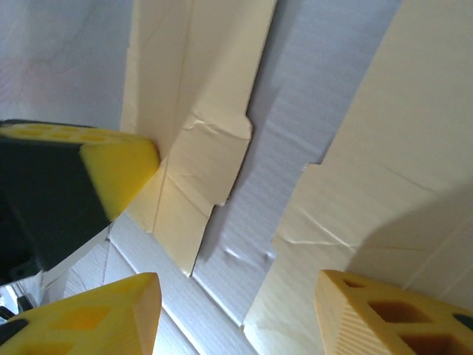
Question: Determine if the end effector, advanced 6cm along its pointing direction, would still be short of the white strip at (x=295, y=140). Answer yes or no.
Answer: No

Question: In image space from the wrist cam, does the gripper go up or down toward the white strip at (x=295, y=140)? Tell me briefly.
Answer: Up.

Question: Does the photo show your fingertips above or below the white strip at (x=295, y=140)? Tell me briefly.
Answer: The fingertips appear below the white strip at (x=295, y=140) in the photo.

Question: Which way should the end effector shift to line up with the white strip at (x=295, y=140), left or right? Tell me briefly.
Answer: The white strip at (x=295, y=140)? right.

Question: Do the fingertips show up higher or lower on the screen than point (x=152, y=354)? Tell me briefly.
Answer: The fingertips are higher in the camera image.

